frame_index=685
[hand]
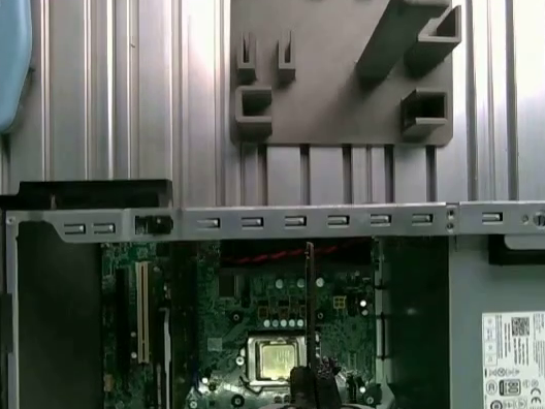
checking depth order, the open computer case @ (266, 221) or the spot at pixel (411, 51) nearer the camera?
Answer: The open computer case @ (266, 221).
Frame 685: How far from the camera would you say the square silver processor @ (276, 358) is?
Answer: Maybe 0.356 m.
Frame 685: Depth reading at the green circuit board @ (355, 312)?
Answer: The camera is 0.362 m from the green circuit board @ (355, 312).
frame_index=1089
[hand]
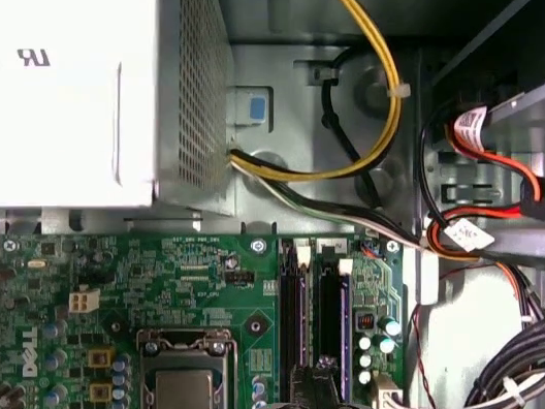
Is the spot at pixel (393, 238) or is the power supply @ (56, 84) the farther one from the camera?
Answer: The spot at pixel (393, 238) sits farther back.
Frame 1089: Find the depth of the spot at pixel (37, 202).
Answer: Close to 0.081 m.
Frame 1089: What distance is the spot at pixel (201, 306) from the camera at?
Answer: It's about 0.220 m away.
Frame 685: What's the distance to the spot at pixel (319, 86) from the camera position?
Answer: Close to 0.381 m.
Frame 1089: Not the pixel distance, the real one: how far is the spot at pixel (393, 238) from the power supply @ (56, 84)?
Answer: ~0.173 m
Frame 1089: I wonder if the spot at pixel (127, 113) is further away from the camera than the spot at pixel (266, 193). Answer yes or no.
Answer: No
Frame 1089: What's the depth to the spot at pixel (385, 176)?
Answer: Maybe 0.234 m.
